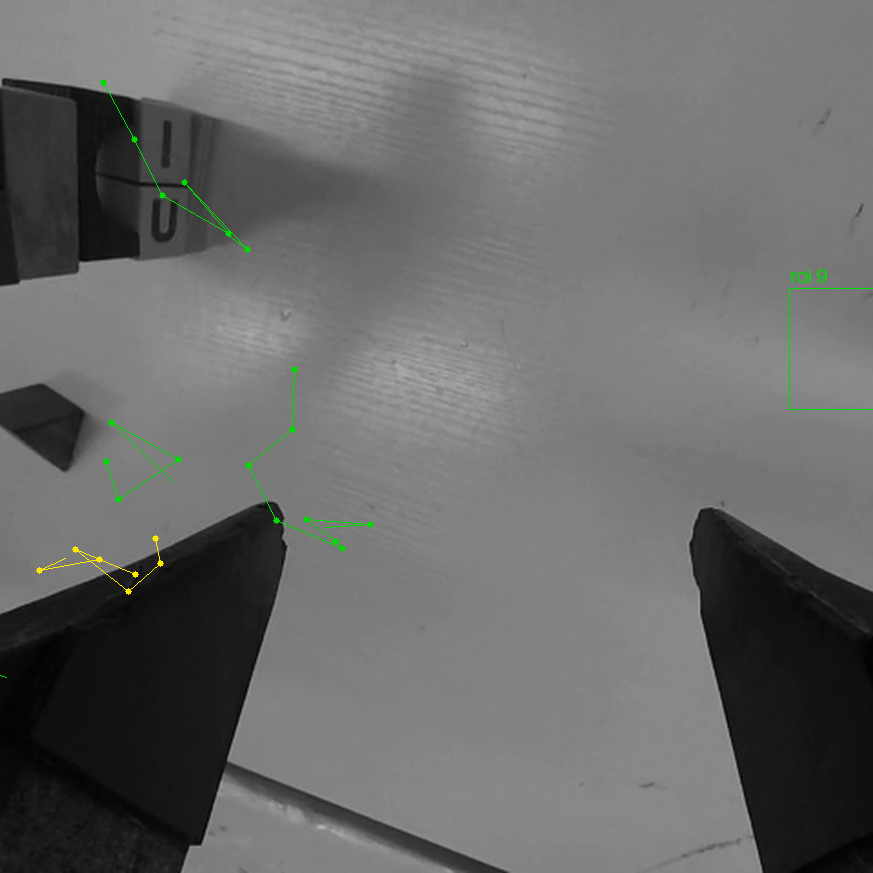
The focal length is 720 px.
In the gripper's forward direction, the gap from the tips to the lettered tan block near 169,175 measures 18.7 cm.
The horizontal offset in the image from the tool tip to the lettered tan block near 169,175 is 13.8 cm to the left.
